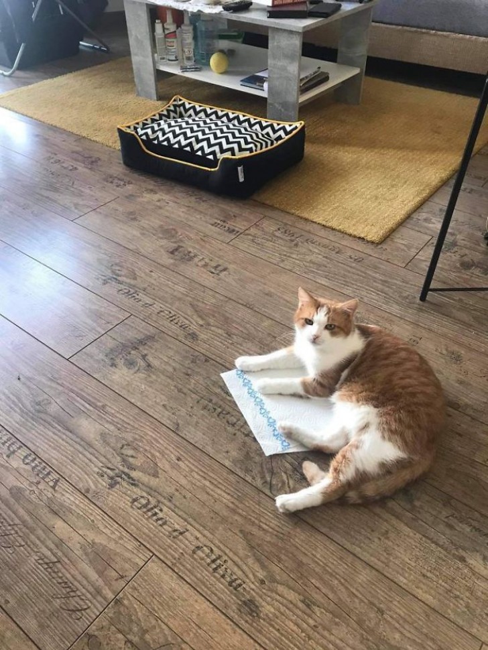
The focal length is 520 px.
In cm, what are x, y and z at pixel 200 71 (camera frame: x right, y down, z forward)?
(-24, -138, 282)

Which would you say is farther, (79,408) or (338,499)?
(79,408)

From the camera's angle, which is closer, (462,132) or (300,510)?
(300,510)

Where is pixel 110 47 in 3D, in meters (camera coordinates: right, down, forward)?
(-0.99, -2.07, 3.88)

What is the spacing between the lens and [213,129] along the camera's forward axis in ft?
7.34

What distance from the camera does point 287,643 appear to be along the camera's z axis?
0.96 metres

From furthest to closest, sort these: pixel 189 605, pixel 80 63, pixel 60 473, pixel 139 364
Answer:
pixel 80 63
pixel 139 364
pixel 60 473
pixel 189 605

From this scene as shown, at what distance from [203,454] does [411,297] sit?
2.90 feet

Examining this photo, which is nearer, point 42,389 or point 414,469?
point 414,469

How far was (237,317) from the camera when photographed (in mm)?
1641

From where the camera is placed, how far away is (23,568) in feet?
3.50

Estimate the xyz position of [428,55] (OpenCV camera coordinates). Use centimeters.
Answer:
(106, -156, 300)

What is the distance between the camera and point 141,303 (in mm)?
1703

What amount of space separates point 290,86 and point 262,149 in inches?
19.8

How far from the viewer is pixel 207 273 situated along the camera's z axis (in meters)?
1.82

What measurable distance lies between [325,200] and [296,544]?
1.46 m

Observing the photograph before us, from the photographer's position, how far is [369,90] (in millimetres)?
3121

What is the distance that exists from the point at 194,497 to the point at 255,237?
42.9 inches

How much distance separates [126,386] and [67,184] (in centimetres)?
128

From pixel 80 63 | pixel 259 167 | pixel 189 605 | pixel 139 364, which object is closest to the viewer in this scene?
pixel 189 605

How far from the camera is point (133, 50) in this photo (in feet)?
9.59

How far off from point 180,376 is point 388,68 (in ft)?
9.74

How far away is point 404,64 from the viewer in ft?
11.2
